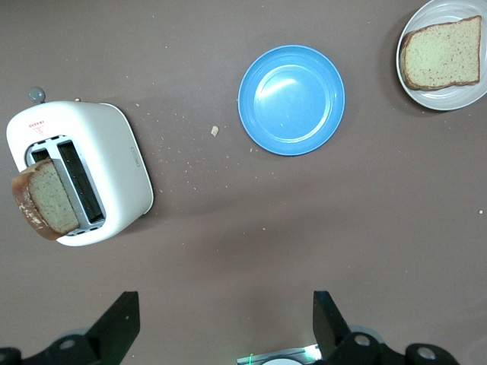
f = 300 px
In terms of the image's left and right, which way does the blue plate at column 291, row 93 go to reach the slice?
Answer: right
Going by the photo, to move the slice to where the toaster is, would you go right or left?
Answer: left
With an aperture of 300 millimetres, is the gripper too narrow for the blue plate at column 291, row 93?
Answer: No
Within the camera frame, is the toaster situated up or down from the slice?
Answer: down
